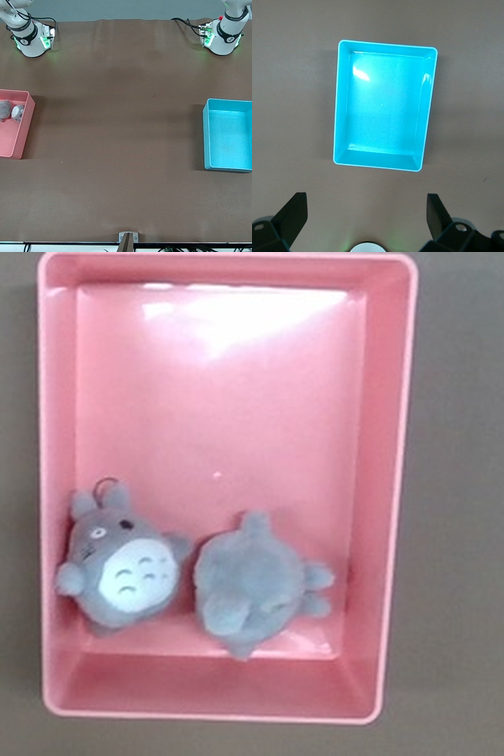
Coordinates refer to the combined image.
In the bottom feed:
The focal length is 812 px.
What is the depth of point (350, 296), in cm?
60.8
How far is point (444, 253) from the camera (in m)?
0.599
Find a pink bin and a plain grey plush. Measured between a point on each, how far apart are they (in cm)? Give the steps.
Pink bin: at (213, 372), depth ≈ 62.5 cm
Plain grey plush: at (256, 585), depth ≈ 59.0 cm
Gap across the image ≈ 16.5 cm
Depth gap = 62.5 - 59.0 = 3.5 cm
Straight-line distance = √(gap across the image² + depth gap²) = √(16.5² + 3.5²) = 16.9 cm
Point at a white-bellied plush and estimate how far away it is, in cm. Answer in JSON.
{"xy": [128, 565], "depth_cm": 58.9}
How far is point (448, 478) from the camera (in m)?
0.639
